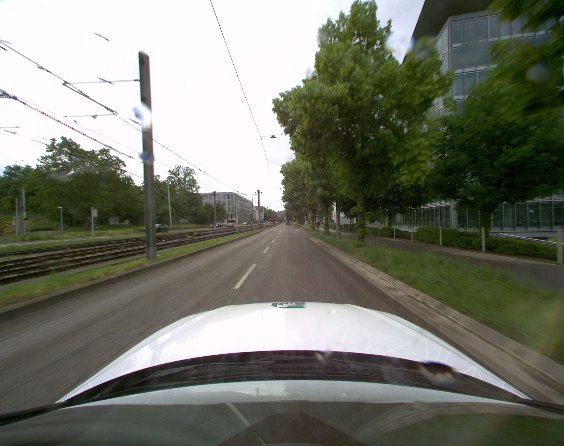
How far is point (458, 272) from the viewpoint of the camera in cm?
531

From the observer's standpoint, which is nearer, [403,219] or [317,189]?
[317,189]

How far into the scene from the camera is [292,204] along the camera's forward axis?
5988 cm

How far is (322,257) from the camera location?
30.6 feet

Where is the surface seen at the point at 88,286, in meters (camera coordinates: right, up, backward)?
(-4.56, -1.48, -4.87)

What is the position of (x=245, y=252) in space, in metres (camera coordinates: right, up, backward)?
(-2.10, -1.60, -11.09)

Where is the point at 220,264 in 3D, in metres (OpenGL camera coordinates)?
(-2.48, -1.60, -7.98)

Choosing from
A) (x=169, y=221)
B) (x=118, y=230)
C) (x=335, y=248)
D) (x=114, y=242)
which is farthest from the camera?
(x=169, y=221)

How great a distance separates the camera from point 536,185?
357 inches

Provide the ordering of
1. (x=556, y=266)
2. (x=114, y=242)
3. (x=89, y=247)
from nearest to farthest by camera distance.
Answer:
(x=556, y=266) → (x=89, y=247) → (x=114, y=242)

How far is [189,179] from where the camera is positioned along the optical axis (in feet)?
240

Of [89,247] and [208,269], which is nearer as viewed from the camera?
[208,269]

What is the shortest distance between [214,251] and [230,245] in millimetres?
3002

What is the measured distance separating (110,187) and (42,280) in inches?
1773

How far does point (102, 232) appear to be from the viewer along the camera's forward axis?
3497 centimetres

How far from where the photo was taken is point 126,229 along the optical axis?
3848cm

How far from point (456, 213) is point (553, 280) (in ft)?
97.7

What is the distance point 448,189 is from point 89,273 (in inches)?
625

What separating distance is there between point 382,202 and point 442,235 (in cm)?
721

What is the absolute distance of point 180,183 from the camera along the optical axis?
238 feet

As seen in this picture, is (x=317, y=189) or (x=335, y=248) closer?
(x=335, y=248)

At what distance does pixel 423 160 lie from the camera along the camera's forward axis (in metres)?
7.52

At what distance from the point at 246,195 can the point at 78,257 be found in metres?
31.5
